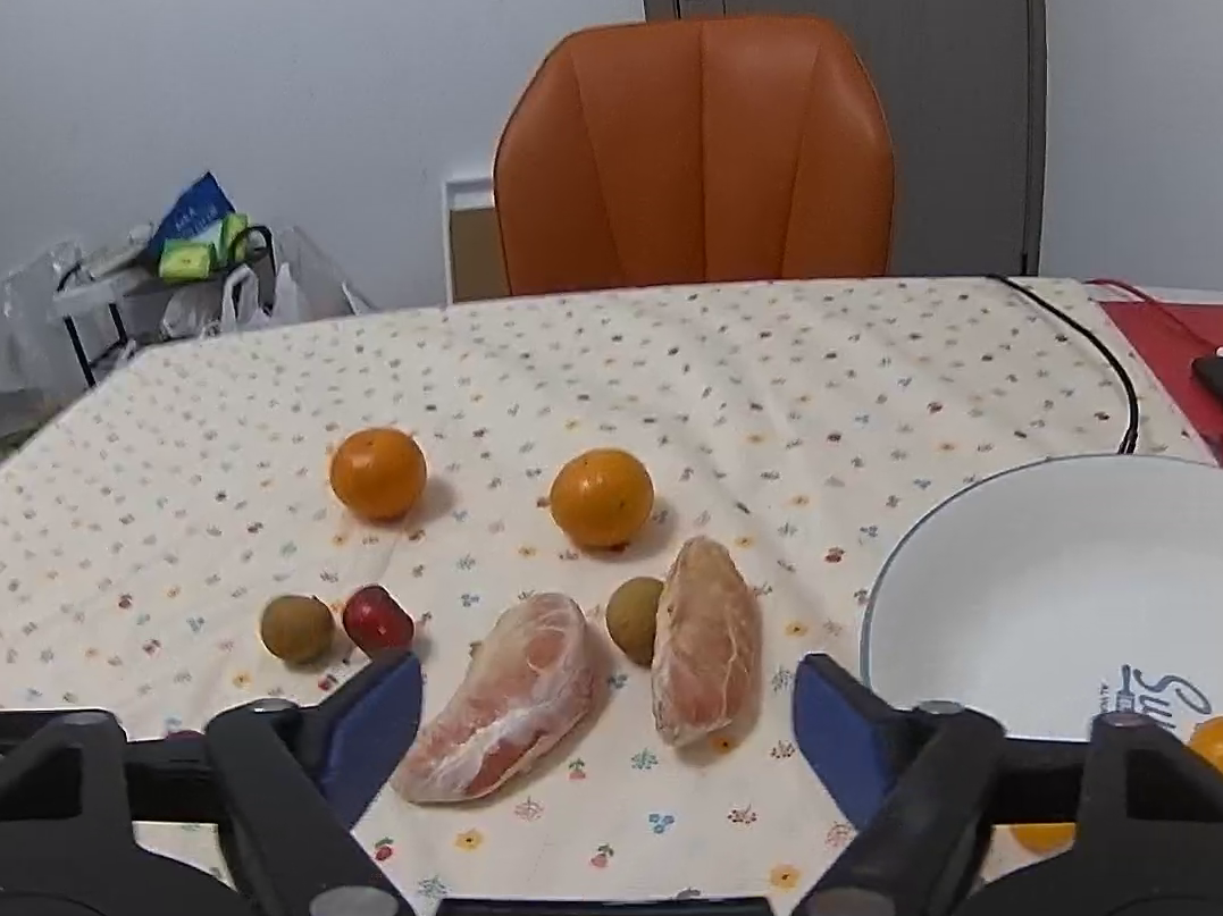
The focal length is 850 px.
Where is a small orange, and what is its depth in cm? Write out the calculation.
Position in the image: (376, 469)
Opposite edges: (345, 439), (411, 505)
Size in pixels = sqrt((411 - 345)^2 + (505 - 439)^2) = 93 px
Real size: about 4.2 cm
Distance = focal length * real size / size in pixels = 850 * 4.2 / 93 = 38.4 cm
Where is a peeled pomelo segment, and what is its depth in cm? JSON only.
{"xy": [527, 689], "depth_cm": 25.0}
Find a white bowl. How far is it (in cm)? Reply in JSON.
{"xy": [1070, 587], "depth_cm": 26.2}
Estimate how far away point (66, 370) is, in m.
2.183
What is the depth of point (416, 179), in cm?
193.6
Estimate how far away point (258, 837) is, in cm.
6.4
